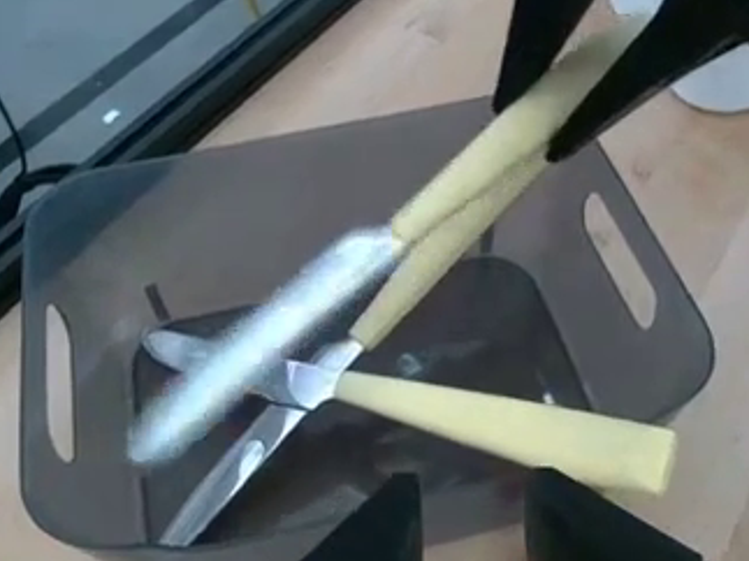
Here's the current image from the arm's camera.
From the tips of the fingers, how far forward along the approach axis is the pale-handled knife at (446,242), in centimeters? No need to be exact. Close to 16 cm.
